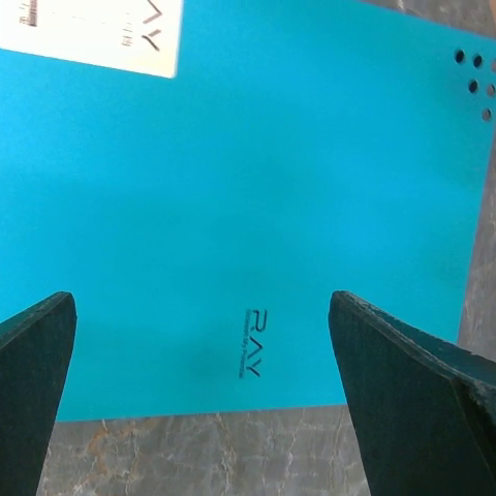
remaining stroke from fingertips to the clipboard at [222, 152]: 4 inches
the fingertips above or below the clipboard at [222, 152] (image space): below
